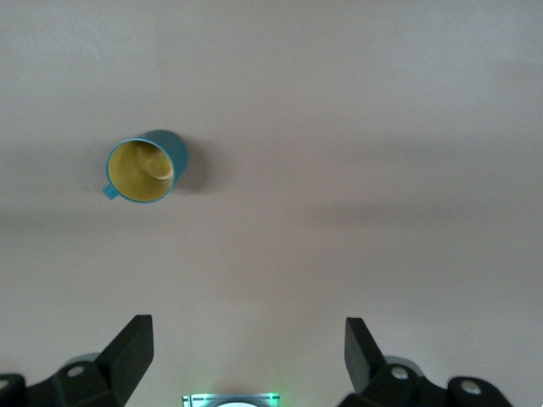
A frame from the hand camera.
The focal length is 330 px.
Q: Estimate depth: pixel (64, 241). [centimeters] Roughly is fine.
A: 53 cm.
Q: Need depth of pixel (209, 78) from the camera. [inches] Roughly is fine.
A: 18 in.
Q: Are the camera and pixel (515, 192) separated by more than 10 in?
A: Yes.
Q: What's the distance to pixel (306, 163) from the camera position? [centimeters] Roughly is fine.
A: 50 cm.
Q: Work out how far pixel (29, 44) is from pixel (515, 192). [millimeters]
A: 740 mm.
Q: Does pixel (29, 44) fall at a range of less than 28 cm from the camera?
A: No.
